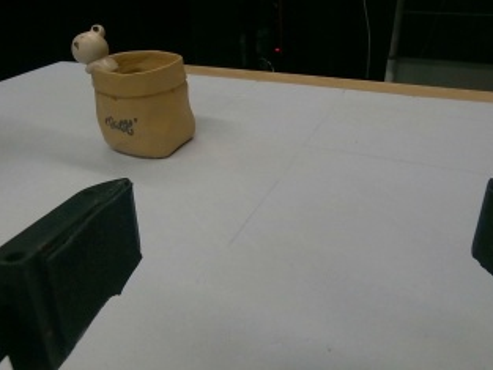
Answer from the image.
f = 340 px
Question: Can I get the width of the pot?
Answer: 7.9 cm.

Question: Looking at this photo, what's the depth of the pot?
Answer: 27.2 cm.

